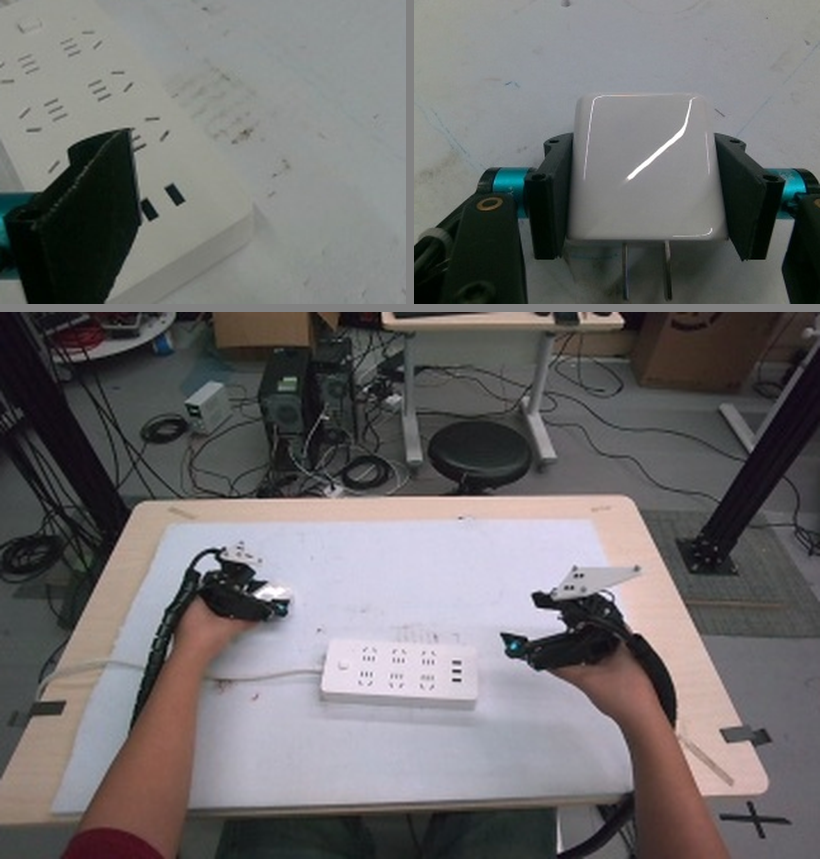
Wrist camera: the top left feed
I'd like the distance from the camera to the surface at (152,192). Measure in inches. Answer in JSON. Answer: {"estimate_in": 8.2}
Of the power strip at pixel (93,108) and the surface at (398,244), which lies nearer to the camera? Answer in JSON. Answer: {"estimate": "surface at (398,244)"}
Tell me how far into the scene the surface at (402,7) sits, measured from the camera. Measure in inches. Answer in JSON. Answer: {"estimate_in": 12.8}
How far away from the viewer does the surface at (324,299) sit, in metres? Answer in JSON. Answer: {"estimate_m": 0.199}
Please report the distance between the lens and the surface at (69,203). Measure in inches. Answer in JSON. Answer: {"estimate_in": 3.2}
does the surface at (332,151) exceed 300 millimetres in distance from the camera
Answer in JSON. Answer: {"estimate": false}
